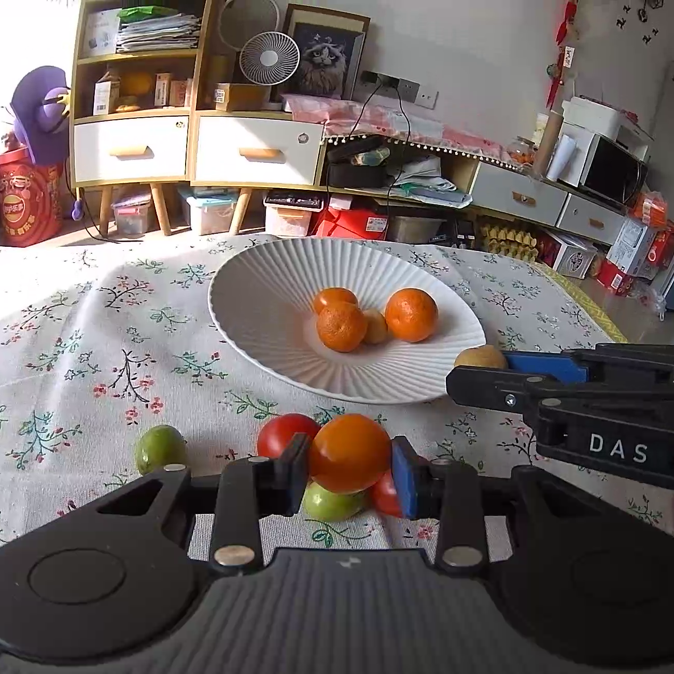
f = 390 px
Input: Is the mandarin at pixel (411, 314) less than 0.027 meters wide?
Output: No.
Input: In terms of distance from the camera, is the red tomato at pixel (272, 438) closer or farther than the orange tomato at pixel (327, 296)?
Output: Closer.
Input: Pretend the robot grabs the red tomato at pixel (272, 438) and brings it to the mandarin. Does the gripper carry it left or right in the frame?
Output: Right.
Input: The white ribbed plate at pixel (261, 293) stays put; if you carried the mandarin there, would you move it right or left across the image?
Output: Left.
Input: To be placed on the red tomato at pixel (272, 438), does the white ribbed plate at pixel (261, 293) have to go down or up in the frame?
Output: Down.
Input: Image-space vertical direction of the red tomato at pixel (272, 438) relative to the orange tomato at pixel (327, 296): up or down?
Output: Down.
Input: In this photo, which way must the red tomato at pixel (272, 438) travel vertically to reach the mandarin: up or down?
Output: Up.
